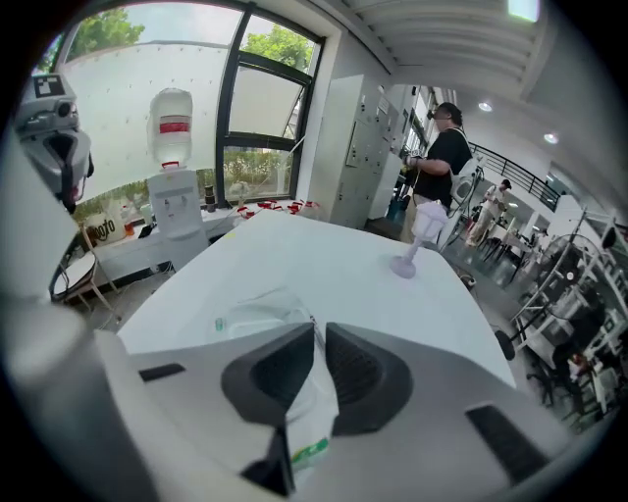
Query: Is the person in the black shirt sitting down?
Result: No, standing
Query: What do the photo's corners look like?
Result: The corners are dark, as in a fisheye view.
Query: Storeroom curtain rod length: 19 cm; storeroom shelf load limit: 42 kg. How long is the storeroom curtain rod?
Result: The storeroom curtain rod is 19 cm long.
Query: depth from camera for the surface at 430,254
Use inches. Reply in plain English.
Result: Its depth is about 18.6 inches.
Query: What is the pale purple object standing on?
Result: The white table
